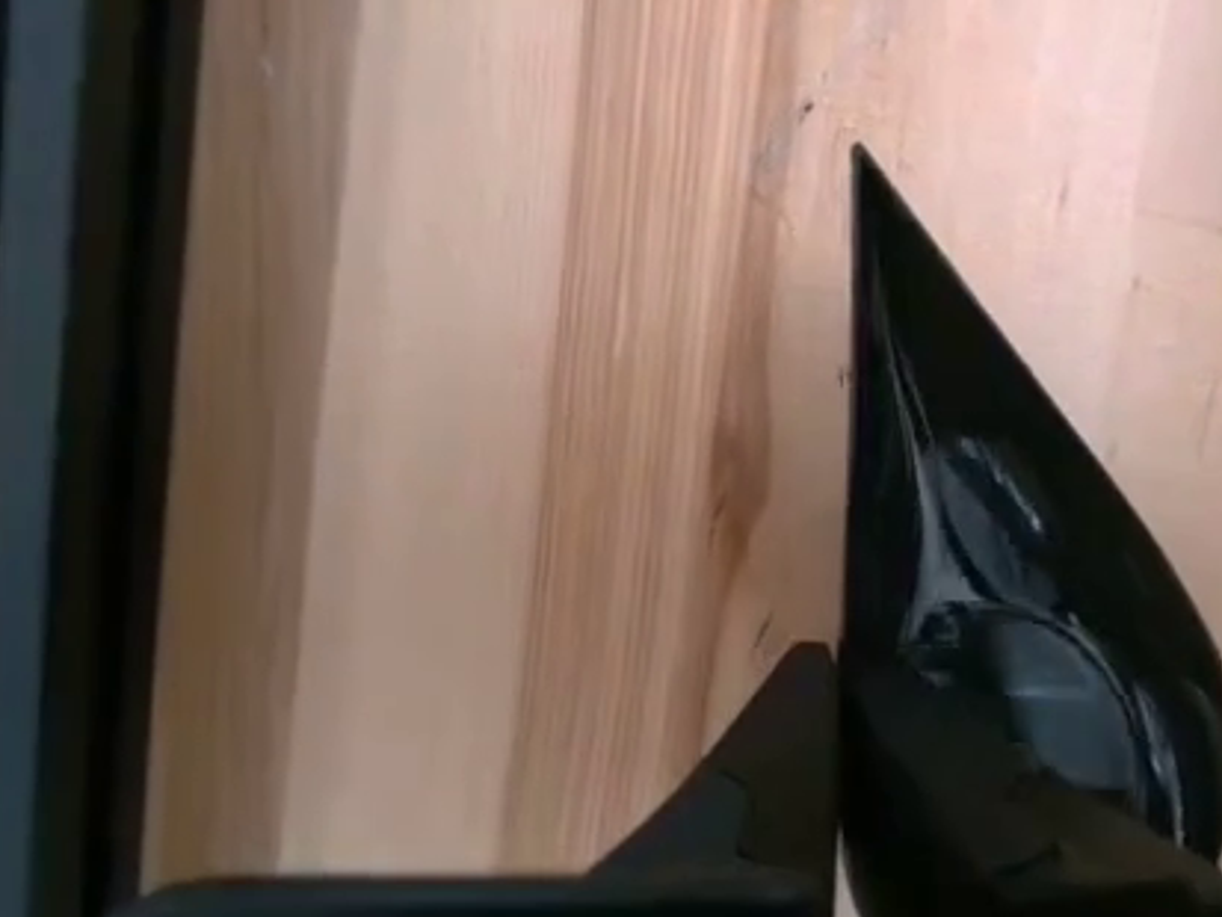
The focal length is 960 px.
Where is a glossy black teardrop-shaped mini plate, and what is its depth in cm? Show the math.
Pixel: (1016, 590)
Endpoints: (844, 648), (1095, 460)
Size in the image = √((1095 − 844)² + (648 − 460)²) = 314 px
True size ≈ 3.5 cm
Distance = focal length × true size ÷ size in the image = 960 × 3.5 ÷ 314 = 10.7 cm
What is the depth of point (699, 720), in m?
0.112
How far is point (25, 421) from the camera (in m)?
0.089
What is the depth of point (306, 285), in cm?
10.4
